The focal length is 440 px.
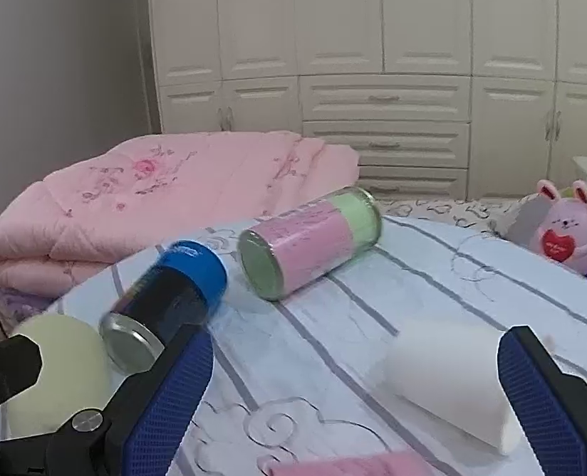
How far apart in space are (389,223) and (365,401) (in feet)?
0.89

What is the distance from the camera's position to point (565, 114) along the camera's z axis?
167.2 centimetres

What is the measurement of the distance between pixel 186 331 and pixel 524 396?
0.291ft

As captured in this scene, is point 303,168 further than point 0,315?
Yes

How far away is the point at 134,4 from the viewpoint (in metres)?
3.26

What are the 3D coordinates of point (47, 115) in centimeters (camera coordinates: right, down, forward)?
(-172.8, -80.8, 261.3)

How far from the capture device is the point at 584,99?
1.61 m

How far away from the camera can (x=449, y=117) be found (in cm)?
185.6

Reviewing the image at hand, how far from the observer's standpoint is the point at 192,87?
2.15m

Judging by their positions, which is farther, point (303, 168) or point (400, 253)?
point (303, 168)

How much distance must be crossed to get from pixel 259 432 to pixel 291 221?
18.9 centimetres

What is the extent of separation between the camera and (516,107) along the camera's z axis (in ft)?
5.70

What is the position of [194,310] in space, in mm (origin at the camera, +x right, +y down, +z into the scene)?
(-77, 55, 328)

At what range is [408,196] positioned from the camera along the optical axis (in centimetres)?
206.7

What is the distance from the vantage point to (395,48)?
5.870 feet

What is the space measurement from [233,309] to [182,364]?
28.3 centimetres

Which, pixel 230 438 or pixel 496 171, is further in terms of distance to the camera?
pixel 496 171

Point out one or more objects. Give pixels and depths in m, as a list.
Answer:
- plain white tapered cup (449, 383): 0.221 m
- round table (575, 299): 0.329 m
- folded pink quilt (162, 198): 1.092 m
